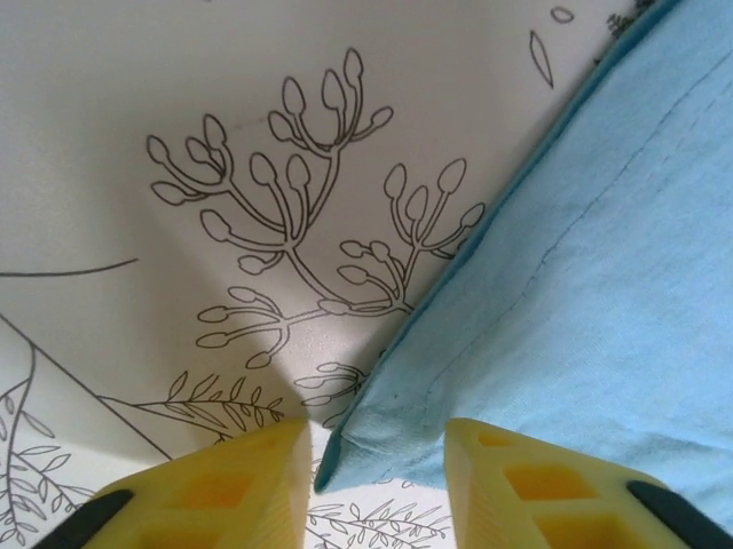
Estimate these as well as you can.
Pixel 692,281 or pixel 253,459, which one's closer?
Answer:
Pixel 253,459
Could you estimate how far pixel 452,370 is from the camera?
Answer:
~9.4cm
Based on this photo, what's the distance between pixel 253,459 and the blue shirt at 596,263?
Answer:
~7.4cm
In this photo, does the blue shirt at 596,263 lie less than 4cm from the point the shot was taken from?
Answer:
No
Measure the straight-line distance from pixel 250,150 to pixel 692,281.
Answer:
~9.9cm
